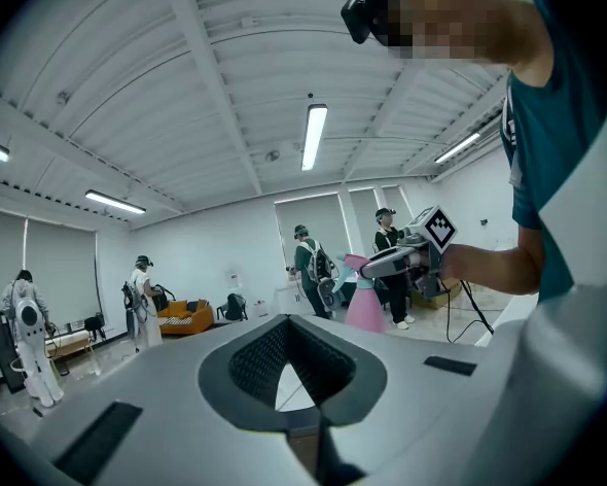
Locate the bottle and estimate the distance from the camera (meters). <363, 302>, 0.3 meters
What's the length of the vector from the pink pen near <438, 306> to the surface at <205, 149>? I can't tell, because I don't see any pink pen.
